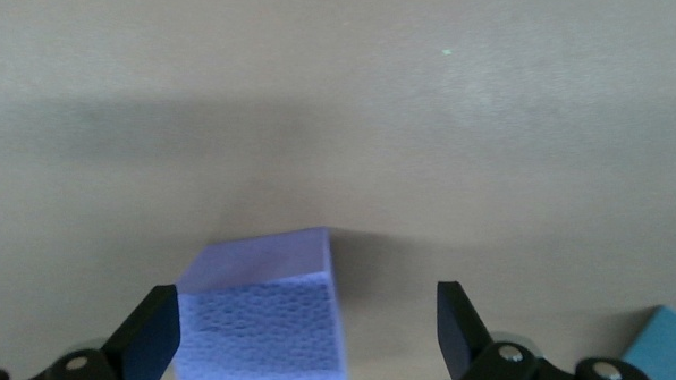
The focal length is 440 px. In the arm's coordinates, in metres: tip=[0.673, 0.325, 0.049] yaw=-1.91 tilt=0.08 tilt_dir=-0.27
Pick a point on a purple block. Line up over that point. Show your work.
Purple block: pixel (269, 317)
Spot straight below the gripper: (308, 290)
Gap right in the image ≈ -0.014 m
Gap up in the image ≈ -0.006 m
Image right, in the arm's axes = (cos(yaw), sin(yaw)) = (cos(-1.91), sin(-1.91)) = (-0.333, -0.943)
Image up, in the arm's axes = (-sin(yaw), cos(yaw)) = (0.943, -0.333)
Move = gap right · image right + gap up · image up = -0.014 · (-0.333, -0.943) + (-0.006) · (0.943, -0.333) = (-0.001, 0.015) m
Goal = tip + move = (0.673, 0.325) + (-0.001, 0.015) = (0.672, 0.340) m
Length of the move = √((-0.001)² + 0.015²) = 0.015 m
Lined up before moving (within 0.02 m)? 0.015 < 0.02, so yes
